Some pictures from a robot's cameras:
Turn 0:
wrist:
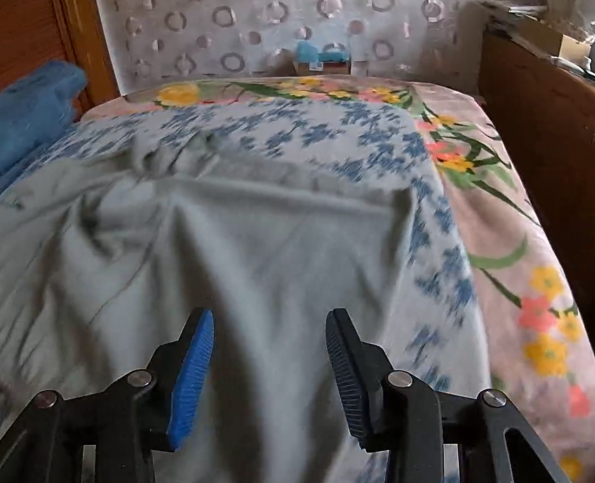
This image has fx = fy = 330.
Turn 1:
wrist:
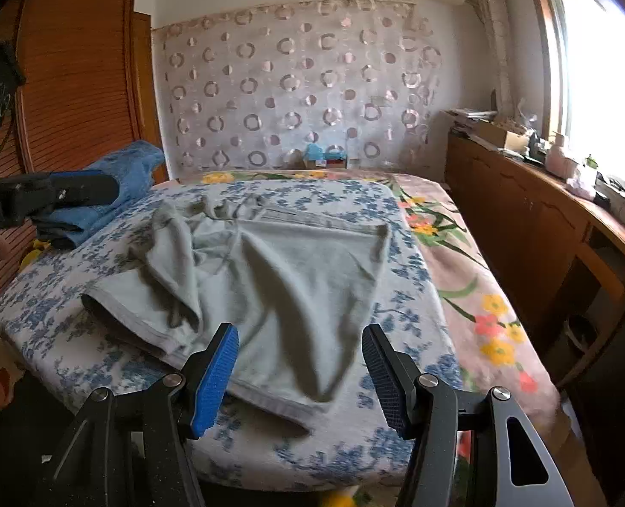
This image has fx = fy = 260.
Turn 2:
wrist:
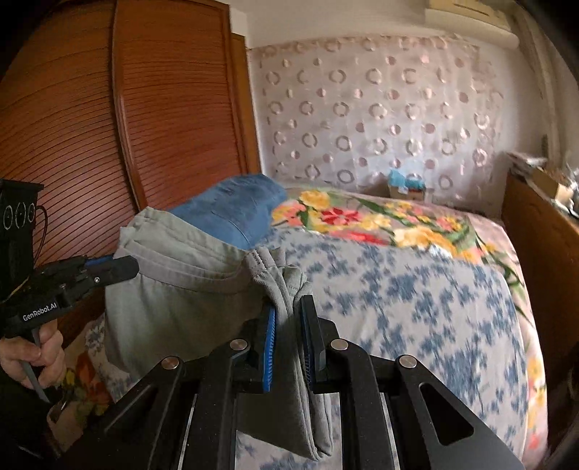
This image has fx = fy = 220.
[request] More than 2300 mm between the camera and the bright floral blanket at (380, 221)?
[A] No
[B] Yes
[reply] A
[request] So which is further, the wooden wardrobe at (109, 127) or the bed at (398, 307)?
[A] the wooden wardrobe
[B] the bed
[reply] A
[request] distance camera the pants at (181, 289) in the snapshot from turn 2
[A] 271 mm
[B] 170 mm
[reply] B
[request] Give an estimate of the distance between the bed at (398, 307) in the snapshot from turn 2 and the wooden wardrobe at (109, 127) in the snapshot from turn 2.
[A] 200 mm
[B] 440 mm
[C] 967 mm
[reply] C
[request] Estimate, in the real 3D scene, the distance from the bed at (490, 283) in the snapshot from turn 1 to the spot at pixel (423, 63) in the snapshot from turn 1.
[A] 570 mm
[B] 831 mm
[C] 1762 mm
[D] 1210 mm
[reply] C
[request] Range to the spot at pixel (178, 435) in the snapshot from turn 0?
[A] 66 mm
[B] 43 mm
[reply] A
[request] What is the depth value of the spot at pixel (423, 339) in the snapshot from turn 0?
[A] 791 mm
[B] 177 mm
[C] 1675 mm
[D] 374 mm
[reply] B
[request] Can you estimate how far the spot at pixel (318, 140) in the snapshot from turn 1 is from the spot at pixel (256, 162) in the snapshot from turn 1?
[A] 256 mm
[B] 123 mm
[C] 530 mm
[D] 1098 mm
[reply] C
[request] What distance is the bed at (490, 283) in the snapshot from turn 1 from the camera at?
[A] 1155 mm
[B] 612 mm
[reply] B
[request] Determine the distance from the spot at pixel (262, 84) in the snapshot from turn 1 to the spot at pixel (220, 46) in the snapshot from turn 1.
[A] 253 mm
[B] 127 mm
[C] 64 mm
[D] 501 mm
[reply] D
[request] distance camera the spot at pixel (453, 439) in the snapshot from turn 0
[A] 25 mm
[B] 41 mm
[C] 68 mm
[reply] C
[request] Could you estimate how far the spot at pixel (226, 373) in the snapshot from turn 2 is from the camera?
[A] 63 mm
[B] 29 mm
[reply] A
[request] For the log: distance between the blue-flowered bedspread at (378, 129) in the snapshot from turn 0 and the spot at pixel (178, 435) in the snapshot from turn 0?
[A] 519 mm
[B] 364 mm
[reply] B
